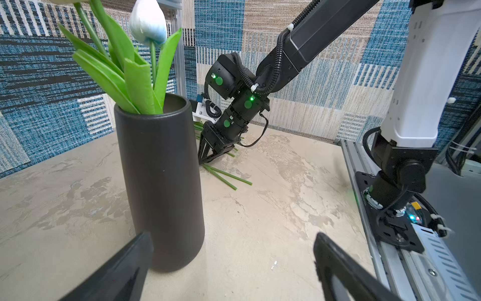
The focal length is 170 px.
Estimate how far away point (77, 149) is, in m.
0.459
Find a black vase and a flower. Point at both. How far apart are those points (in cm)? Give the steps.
Black vase: pixel (157, 147), depth ≈ 15.2 cm
Flower: pixel (147, 25), depth ≈ 16.0 cm
Difference across the image ≈ 10.9 cm
Depth difference = 16.0 - 15.2 = 0.8 cm
Total distance = sqrt(difference across the image^2 + depth difference^2) = sqrt(10.9^2 + 0.8^2) = 10.9 cm
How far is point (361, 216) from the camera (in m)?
0.349
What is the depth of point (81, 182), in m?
0.364
